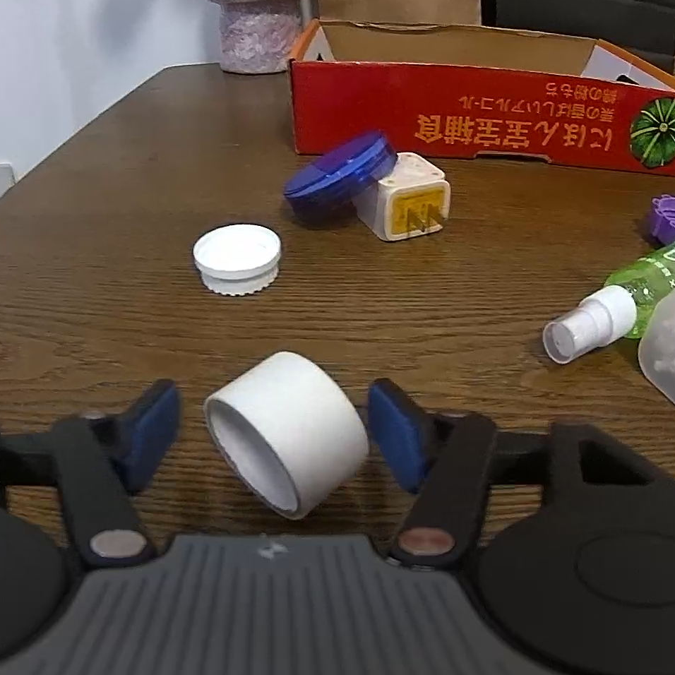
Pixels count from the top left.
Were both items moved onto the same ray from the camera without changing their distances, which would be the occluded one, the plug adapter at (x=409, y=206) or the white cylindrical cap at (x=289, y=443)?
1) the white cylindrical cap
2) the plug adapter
2) the plug adapter

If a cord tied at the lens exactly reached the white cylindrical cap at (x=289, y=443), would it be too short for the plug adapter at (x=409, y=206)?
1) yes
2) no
1) yes

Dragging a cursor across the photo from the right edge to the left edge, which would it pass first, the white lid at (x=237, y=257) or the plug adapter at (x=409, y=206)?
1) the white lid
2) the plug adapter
2) the plug adapter

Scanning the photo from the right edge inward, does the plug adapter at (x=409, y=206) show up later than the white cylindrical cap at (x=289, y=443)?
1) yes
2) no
2) no

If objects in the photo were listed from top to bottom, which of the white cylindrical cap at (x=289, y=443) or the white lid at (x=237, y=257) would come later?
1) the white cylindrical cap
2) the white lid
1) the white cylindrical cap

